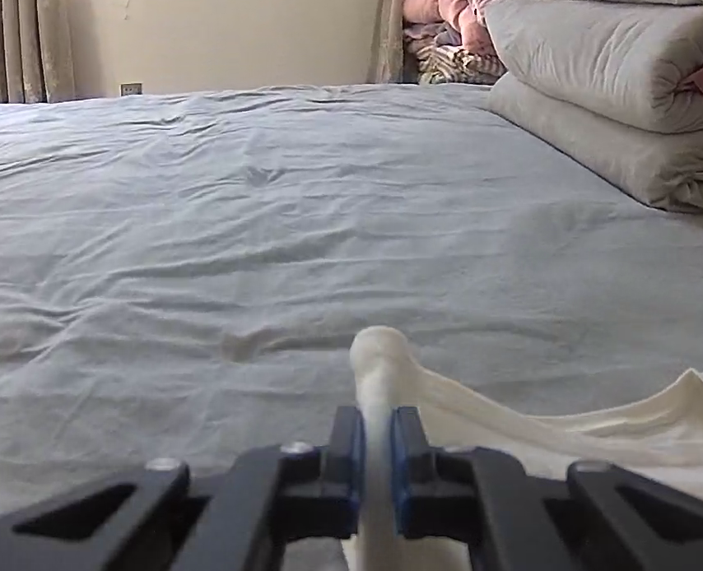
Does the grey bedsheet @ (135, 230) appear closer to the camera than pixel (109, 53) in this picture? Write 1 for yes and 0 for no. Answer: 1
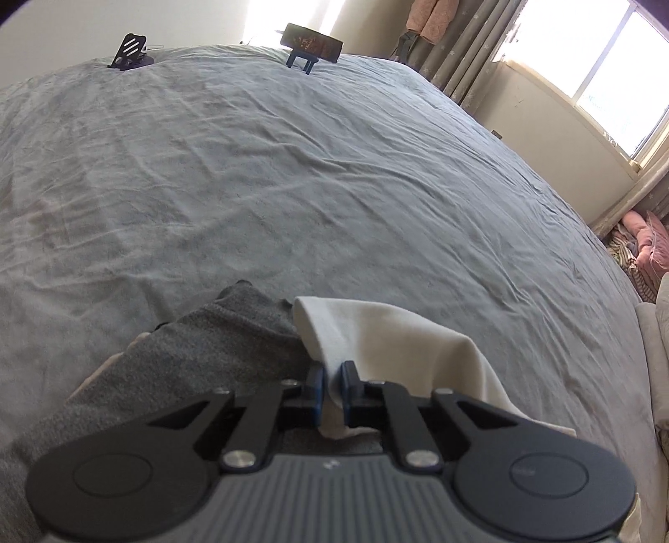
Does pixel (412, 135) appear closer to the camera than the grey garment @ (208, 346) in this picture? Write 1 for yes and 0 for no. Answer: 0
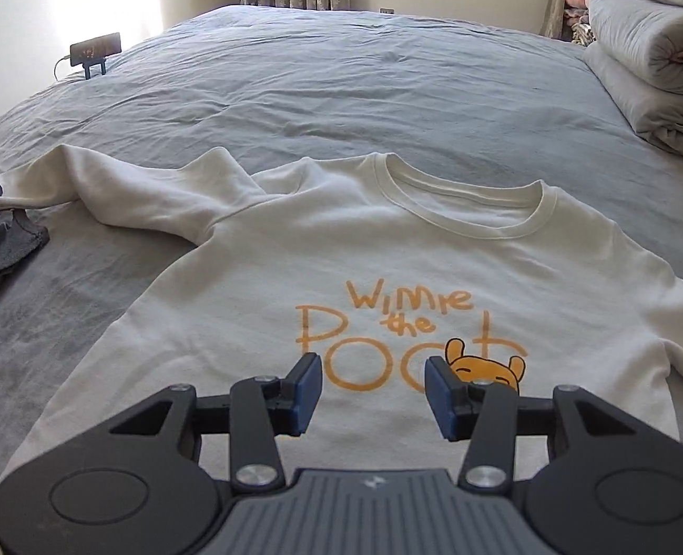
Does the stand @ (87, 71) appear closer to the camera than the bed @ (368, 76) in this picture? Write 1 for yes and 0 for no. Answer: 0
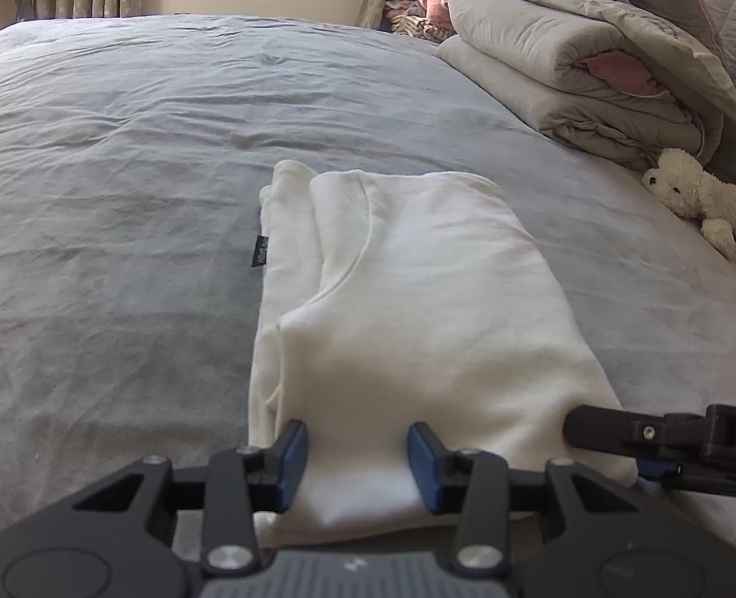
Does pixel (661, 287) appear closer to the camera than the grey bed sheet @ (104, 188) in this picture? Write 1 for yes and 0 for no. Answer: 0
